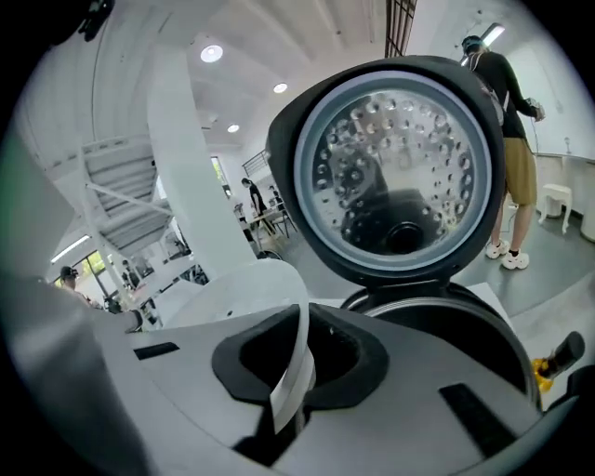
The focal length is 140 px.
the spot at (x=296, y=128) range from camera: 12 centimetres
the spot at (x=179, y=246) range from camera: 364 centimetres
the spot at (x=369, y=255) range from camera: 18 centimetres
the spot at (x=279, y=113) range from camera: 12 centimetres
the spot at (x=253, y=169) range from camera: 609 centimetres
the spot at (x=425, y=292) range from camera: 16 centimetres
